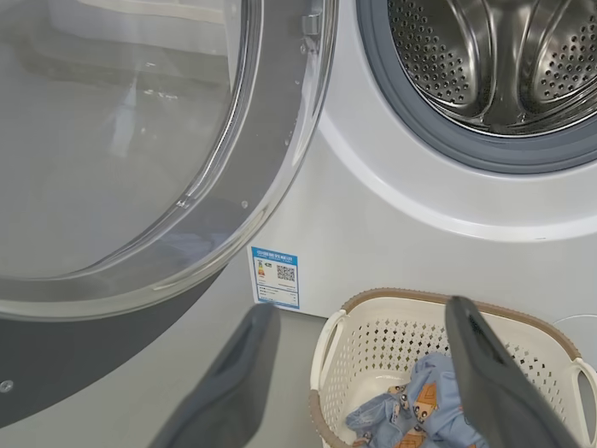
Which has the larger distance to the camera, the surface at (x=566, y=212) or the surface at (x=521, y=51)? The surface at (x=521, y=51).
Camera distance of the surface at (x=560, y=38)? 53.7 centimetres.
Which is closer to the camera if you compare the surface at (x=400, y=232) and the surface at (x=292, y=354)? The surface at (x=400, y=232).
